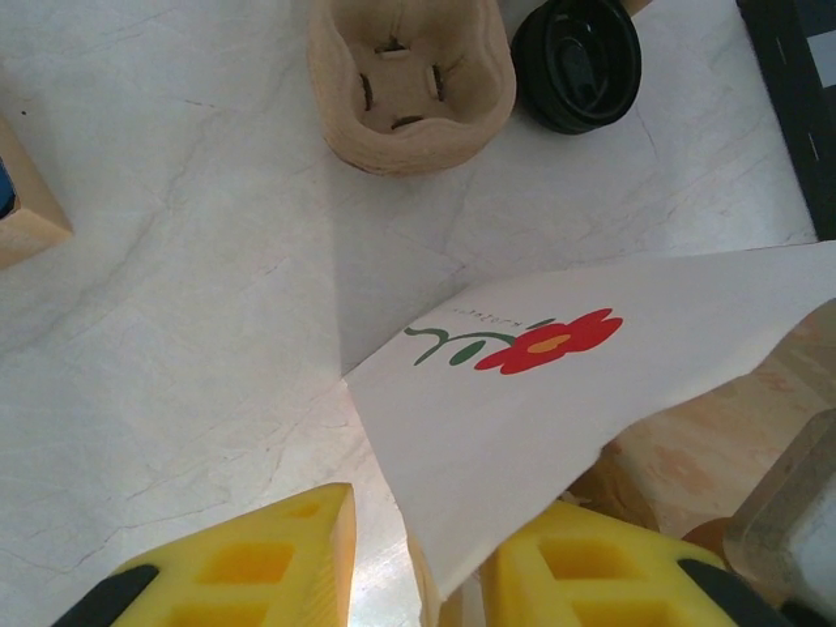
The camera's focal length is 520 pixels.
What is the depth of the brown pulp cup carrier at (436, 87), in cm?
27.9
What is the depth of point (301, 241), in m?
0.328
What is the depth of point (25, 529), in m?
0.282
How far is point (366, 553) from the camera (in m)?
0.323
